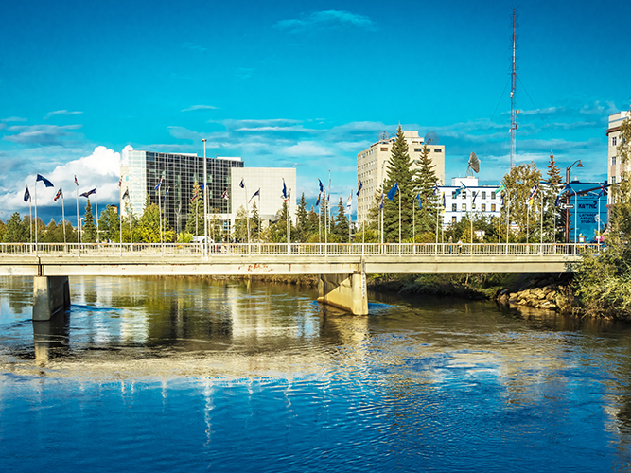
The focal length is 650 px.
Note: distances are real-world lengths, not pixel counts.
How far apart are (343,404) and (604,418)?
10851 mm

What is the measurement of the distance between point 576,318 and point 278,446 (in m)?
40.0

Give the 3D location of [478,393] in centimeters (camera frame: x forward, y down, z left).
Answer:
(3005, 736, -765)

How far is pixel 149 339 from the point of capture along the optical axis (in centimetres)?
4662

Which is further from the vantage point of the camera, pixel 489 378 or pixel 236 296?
pixel 236 296

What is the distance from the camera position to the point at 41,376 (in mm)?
34609

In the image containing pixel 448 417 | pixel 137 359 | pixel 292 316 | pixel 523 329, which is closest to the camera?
pixel 448 417

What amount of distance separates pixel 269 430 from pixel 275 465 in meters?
3.62

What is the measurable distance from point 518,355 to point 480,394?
32.6ft

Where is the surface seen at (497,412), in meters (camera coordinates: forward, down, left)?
(26.82, 7.42, -7.64)

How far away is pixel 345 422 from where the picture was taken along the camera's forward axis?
26.0 metres

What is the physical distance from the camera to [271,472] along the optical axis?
20971 millimetres

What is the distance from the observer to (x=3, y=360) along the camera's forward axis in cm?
3879

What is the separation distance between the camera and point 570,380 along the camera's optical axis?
1259 inches

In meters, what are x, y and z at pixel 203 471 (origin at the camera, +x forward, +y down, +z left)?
(21.26, 7.60, 3.59)

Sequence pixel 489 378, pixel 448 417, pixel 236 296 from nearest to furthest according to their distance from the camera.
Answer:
pixel 448 417, pixel 489 378, pixel 236 296

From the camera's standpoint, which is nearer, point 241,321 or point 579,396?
point 579,396

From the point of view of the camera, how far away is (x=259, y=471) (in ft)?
69.1

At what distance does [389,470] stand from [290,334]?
27.6 metres

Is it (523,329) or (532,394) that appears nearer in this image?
(532,394)

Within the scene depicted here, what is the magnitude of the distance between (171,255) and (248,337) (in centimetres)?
1079

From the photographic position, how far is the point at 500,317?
55803 millimetres

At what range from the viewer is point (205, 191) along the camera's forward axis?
58.2m
